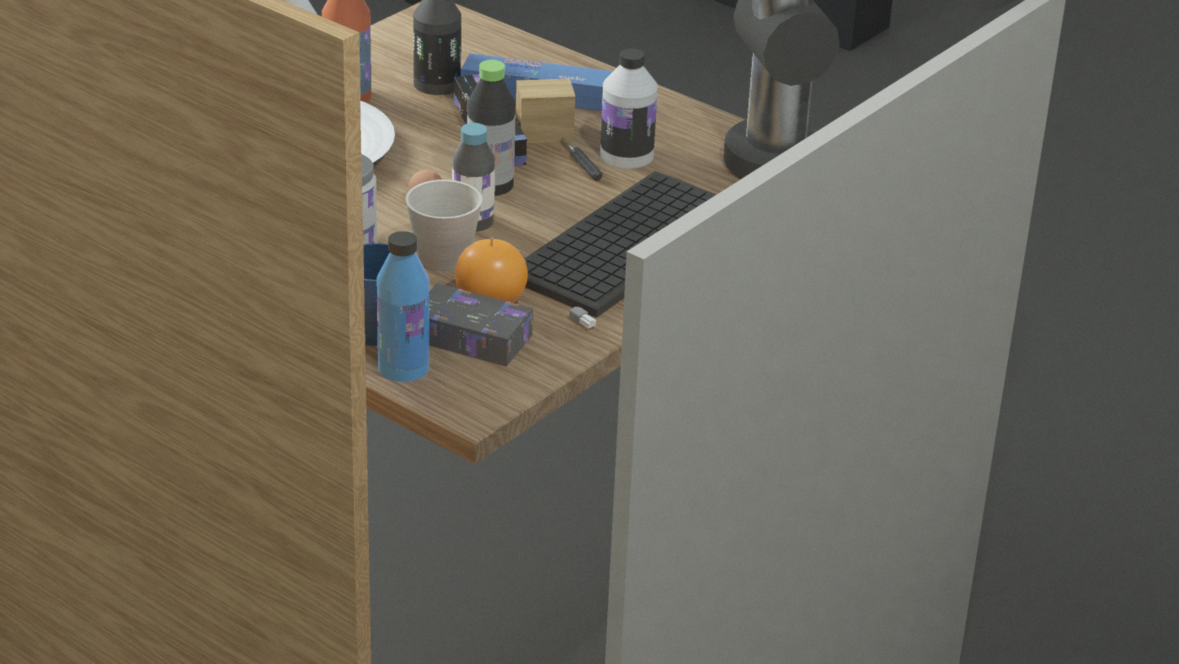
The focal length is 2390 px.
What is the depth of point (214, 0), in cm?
214.2
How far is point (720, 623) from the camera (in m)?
2.62
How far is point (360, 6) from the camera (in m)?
3.02
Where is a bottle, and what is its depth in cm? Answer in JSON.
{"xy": [628, 113], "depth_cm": 293.3}
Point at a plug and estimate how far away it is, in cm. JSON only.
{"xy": [581, 318], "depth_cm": 266.8}
